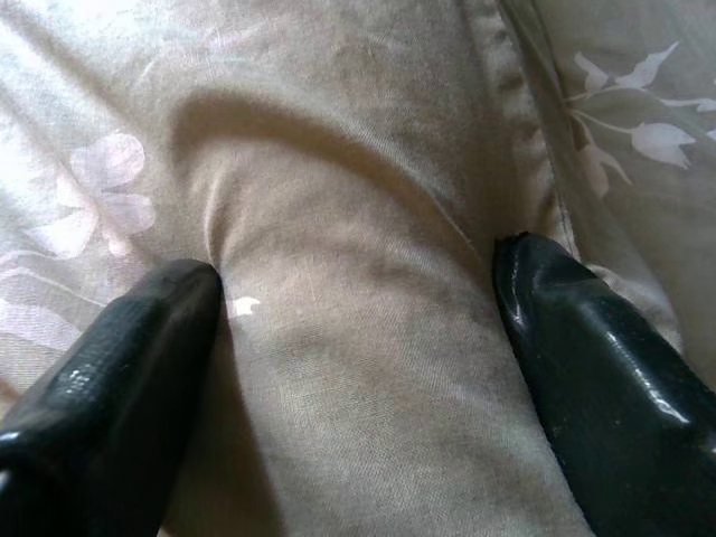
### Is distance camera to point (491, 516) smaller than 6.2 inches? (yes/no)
Yes.

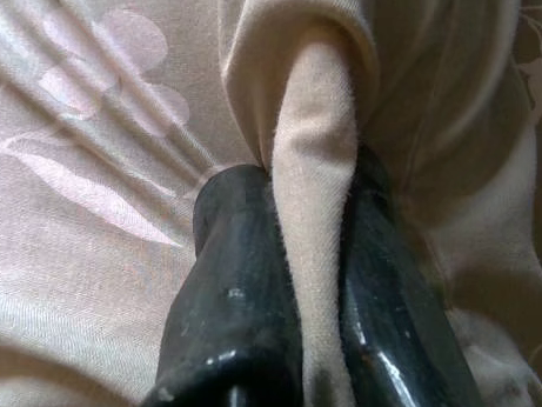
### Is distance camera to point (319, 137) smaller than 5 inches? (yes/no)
Yes.

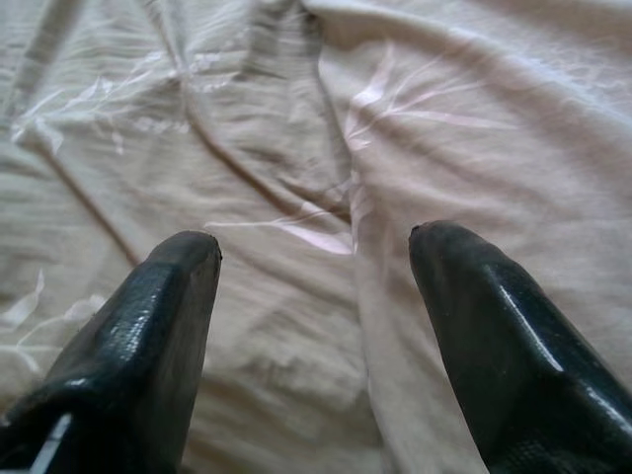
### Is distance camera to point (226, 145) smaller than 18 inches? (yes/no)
Yes.

